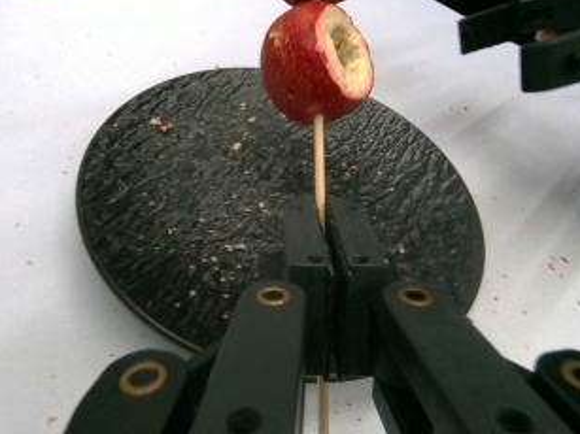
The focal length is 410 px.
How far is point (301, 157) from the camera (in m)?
0.249
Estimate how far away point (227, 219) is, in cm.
20.5
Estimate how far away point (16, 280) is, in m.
0.175
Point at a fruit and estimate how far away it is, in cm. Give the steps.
Position in the image: (318, 76)
Endpoints: (288, 12), (340, 116)
Size in the image = √((340 − 288)² + (116 − 12)²) = 116 px
True size ≈ 2.8 cm
Depth = focal length × true size ÷ size in the image = 410 × 2.8 ÷ 116 = 9.9 cm
